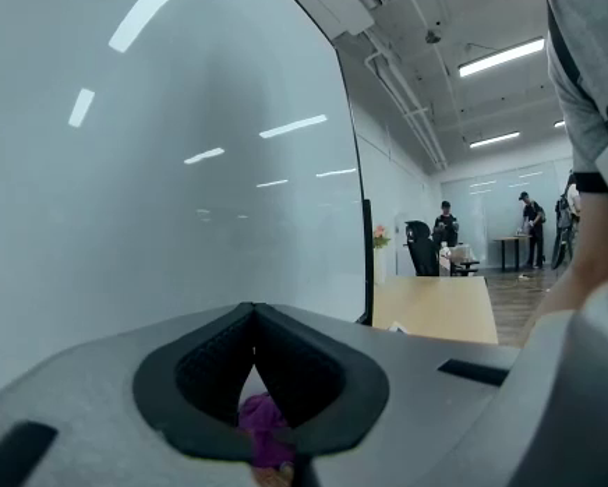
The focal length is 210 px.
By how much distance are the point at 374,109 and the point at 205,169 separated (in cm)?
324.3

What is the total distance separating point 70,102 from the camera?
0.07 metres

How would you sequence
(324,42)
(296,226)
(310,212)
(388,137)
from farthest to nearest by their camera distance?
(388,137) → (324,42) → (310,212) → (296,226)

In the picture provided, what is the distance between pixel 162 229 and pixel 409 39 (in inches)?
145.39

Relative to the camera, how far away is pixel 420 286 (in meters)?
1.23

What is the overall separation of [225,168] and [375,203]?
2.42 meters

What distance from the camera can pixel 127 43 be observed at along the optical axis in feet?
0.29

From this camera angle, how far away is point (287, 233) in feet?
0.97

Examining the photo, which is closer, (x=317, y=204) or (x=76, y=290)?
(x=76, y=290)

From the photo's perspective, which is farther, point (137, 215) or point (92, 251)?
point (137, 215)

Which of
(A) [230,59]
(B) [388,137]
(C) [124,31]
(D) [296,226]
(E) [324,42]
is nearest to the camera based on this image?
(C) [124,31]

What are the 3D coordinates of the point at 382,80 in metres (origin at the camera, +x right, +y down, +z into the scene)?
(1.019, -1.784, 2.005)

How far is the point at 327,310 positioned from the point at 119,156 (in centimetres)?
39.2

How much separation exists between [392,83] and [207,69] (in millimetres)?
2811

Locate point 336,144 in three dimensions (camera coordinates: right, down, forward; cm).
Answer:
(8.5, -22.7, 46.9)

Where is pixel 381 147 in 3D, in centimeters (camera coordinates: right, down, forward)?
(109.4, -123.9, 268.6)

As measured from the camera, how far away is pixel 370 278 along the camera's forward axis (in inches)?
24.03

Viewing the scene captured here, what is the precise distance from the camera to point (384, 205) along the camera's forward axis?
2598mm

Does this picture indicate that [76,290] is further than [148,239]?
No

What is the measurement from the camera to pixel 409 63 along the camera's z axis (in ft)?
8.53

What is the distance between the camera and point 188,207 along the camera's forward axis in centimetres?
16.6

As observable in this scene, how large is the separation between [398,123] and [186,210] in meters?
4.30

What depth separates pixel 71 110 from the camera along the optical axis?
0.228ft
